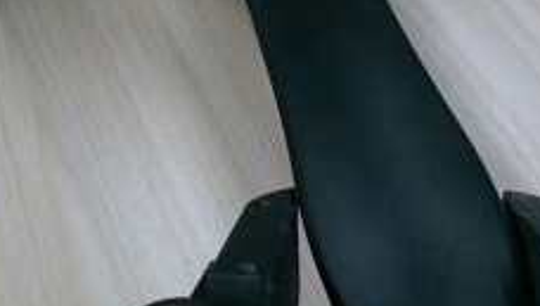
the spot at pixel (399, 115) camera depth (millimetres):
112
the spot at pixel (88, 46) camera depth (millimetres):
247
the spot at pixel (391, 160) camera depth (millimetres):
103
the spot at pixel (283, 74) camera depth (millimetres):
139
